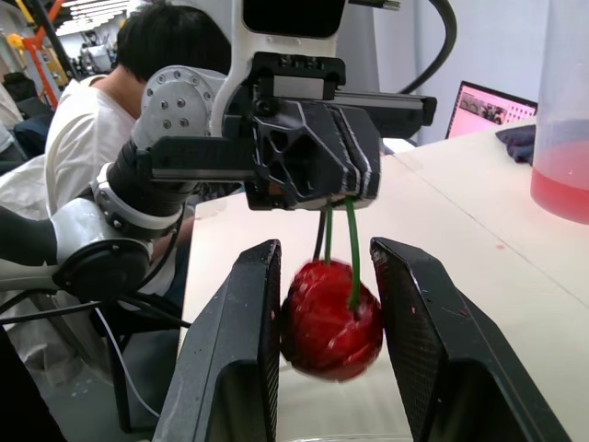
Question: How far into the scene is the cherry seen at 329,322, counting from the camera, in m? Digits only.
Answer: 0.083

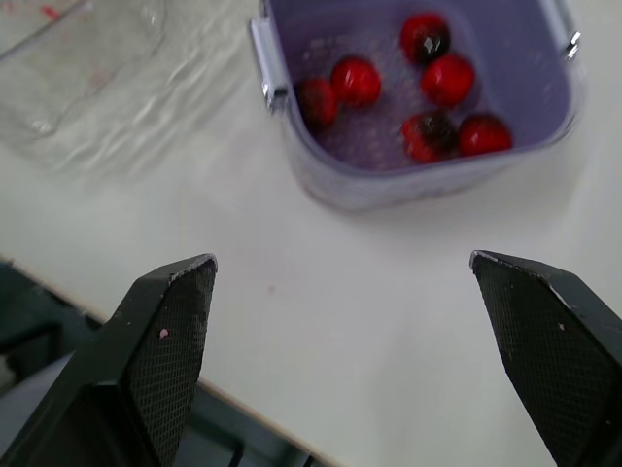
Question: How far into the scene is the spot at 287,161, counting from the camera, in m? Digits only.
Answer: 0.246

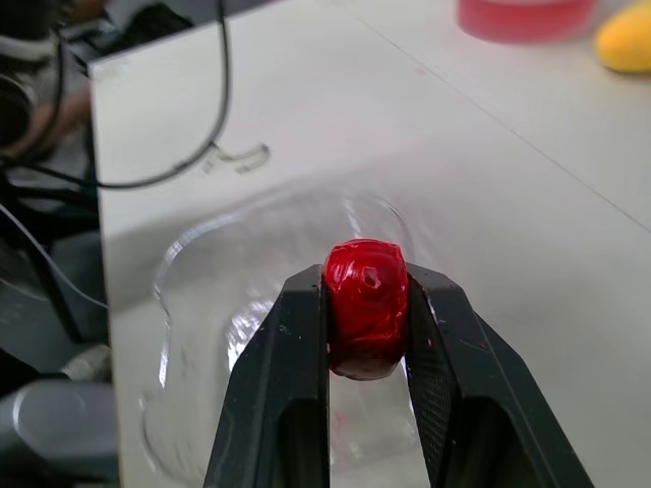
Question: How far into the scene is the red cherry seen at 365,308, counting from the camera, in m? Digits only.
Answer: 0.078

